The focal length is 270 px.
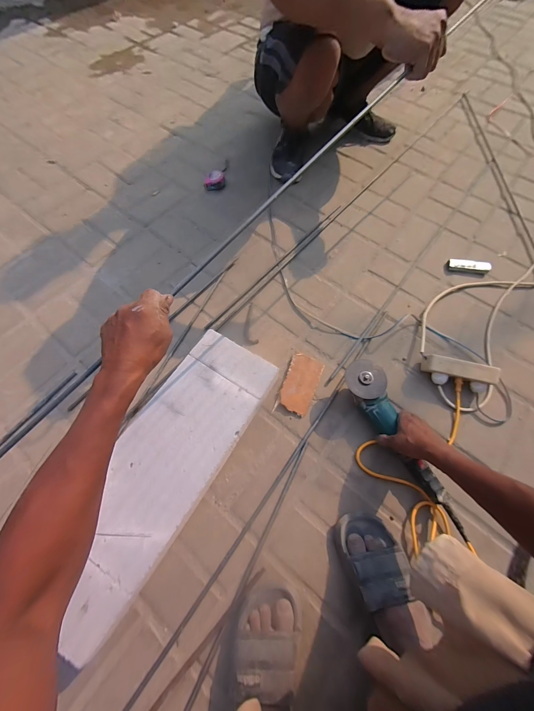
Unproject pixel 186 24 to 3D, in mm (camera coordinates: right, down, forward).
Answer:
(-385, -1590, 1286)

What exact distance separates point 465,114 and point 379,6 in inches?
37.06

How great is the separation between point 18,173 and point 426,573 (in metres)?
1.445

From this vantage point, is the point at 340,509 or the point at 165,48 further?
the point at 165,48

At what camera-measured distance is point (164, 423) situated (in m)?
0.561

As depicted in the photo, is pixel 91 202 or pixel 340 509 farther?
pixel 91 202

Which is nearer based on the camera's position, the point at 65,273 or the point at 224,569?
the point at 224,569

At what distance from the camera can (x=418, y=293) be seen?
0.778 meters

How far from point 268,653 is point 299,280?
793 millimetres

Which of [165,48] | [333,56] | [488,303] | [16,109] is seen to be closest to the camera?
[333,56]

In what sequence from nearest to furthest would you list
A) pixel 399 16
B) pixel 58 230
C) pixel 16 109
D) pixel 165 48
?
1. pixel 399 16
2. pixel 58 230
3. pixel 16 109
4. pixel 165 48

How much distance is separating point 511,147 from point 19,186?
1.757m

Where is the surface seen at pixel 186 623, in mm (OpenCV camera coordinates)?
(-146, 488, 488)

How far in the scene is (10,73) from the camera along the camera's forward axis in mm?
1087

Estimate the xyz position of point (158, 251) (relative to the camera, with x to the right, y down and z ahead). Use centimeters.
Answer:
(-33.6, -32.3, 82.7)

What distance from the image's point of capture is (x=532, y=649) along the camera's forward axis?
0.171m

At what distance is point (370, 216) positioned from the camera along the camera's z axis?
2.911 feet

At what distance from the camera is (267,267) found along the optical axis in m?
0.805

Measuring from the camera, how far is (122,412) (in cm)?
31.3

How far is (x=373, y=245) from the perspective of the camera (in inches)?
33.24

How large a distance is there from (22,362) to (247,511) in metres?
0.673

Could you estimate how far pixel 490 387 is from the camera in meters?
0.655

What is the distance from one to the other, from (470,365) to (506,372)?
0.146m
